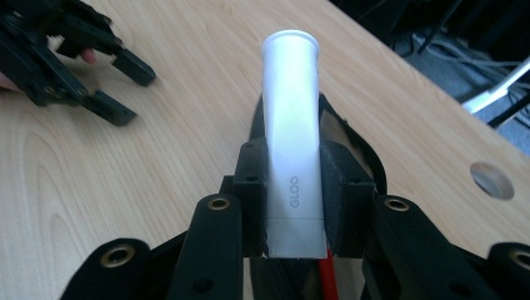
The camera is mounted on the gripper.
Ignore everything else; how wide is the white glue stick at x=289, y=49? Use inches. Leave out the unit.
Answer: 0.7
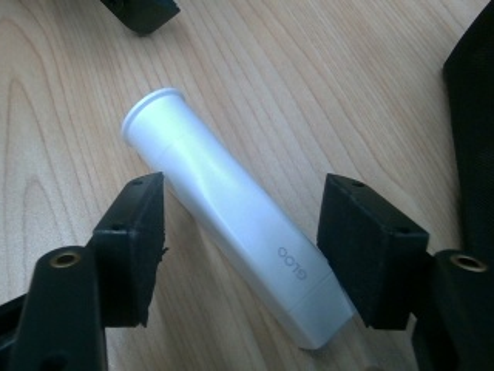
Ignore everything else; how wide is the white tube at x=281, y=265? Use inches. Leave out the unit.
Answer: 0.8
